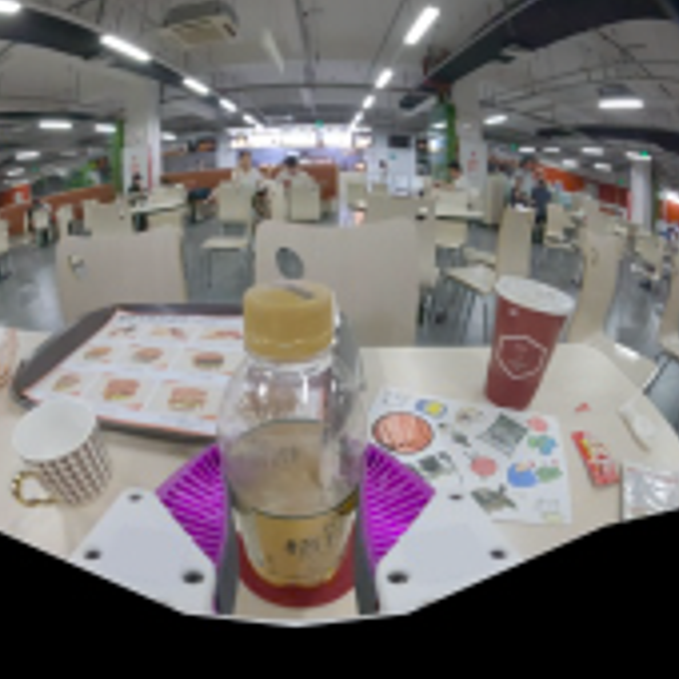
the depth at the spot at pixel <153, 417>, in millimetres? It's roughly 301 millimetres from the lens.
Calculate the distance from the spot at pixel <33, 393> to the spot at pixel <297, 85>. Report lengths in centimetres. About 766.2 centimetres, straight-line.
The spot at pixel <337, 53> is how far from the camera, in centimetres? It's about 459.2 centimetres away.
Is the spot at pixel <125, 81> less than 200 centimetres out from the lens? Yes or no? no
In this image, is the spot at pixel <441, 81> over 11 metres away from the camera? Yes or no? no
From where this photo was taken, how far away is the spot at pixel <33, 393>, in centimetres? The depth is 29.6 centimetres.
